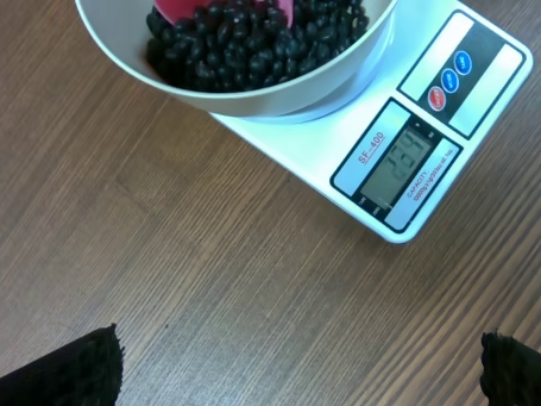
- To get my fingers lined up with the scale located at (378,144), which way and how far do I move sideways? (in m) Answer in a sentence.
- I'd say 0.043 metres to the right.
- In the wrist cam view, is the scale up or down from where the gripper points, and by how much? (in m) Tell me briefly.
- Target offset 0.006 metres up.
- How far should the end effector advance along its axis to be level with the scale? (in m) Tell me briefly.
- Looks like 0.163 metres.
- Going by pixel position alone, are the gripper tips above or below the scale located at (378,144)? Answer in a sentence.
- The gripper tips appear below the scale located at (378,144) in the camera image.
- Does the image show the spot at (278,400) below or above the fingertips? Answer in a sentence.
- The spot at (278,400) appears below the fingertips in the image.
